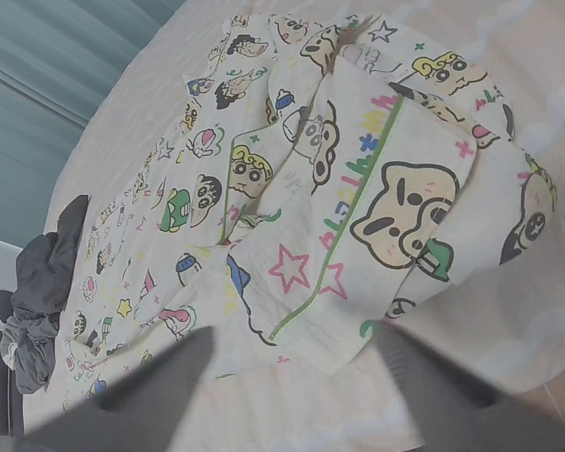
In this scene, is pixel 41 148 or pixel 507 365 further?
pixel 41 148

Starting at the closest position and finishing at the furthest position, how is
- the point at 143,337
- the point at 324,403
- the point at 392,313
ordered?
1. the point at 392,313
2. the point at 324,403
3. the point at 143,337

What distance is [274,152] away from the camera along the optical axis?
0.709 ft

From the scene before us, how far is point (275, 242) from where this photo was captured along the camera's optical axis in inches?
6.41

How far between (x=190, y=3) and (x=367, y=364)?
46.54 inches

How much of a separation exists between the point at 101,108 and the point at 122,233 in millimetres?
1058

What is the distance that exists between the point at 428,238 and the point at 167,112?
1.511ft

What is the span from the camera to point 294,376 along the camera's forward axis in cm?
15.7

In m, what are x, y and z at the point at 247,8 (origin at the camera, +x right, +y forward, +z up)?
(-0.061, 0.363, 0.362)

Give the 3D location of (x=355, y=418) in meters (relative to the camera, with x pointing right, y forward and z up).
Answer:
(0.040, 0.135, -0.111)

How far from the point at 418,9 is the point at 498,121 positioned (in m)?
0.139

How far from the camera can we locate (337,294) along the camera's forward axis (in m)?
0.138

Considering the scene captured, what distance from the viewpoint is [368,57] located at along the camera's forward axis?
173 mm

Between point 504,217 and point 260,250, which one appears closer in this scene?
point 504,217

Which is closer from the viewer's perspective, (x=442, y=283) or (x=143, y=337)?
(x=442, y=283)

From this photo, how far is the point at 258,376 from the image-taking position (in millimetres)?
171

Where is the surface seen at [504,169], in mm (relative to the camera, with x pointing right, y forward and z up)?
(96, 93, 22)

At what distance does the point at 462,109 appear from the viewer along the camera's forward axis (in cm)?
13.0

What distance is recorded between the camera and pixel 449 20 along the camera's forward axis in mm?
151

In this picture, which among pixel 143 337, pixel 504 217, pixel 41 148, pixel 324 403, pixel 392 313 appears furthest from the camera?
pixel 41 148

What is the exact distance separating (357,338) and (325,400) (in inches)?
1.92

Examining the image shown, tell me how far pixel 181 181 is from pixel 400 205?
24.6cm

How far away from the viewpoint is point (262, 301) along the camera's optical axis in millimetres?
164
